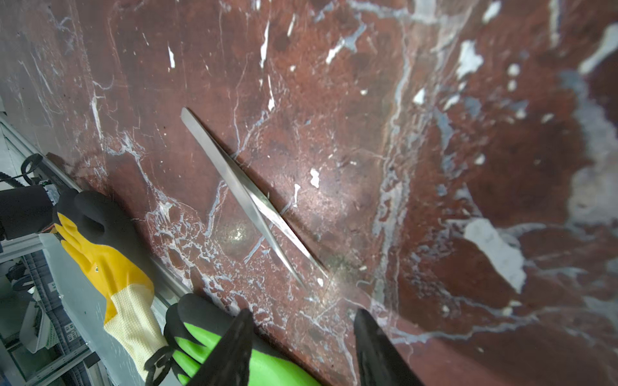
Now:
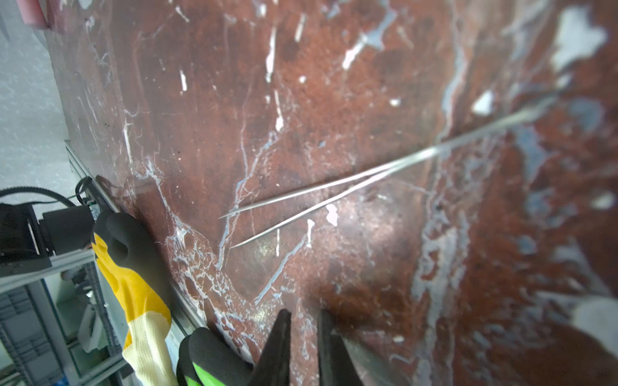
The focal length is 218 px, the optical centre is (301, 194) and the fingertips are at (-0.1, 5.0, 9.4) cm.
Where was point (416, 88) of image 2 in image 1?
[378, 83]
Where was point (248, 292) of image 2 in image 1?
[238, 253]
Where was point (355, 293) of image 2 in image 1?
[332, 239]
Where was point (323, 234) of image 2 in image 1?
[307, 195]
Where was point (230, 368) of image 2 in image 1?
[221, 321]
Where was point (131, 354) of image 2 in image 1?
[116, 325]
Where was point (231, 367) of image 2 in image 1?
[223, 320]
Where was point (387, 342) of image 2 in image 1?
[354, 272]
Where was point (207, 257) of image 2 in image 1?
[195, 227]
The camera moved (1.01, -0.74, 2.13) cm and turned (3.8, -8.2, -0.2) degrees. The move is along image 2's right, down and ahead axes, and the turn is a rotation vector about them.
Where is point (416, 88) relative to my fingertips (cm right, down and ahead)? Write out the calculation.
In image 1: (378, 83)
Lens distortion: small
Corrected for the turn = (378, 83) rotated by (-3.8, 8.2, 0.2) degrees = (412, 95)
Disparity in y = 95 - 88 = 7 px, too small to triangulate
Depth by eye ≈ 5.8 cm
Right of the camera ≈ 3.1 cm
Down from the camera ≈ -2.6 cm
Offset = (right, down, depth) - fingertips = (3.1, -2.6, 5.8) - (-0.1, 5.0, 9.4) = (3.2, -7.6, -3.6) cm
Would the fingertips close on that exact spot? no
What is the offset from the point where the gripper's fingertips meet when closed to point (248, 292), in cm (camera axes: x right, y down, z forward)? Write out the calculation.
In image 1: (238, 253)
Lens distortion: small
Corrected for the turn = (238, 253) rotated by (-3.8, 8.2, 0.2) degrees = (270, 267)
Disparity in y = 267 - 292 = -25 px
Pixels from centre = 267 - 194 = 73 px
Depth = (focal length × move down - pixels from centre × move ahead) / disparity = (218 × (-0.74) - 73 × 2.13) / (-25) = (-161.32 - 155.49) / (-25) = -316.81 / (-25) = 12.7 cm
Right of the camera ≈ -3.0 cm
Down from the camera ≈ 5.3 cm
Offset = (right, down, depth) - fingertips = (-3.0, 5.3, 12.7) - (-0.1, 5.0, 9.4) = (-2.9, 0.3, 3.3) cm
Would the fingertips close on that exact spot? no
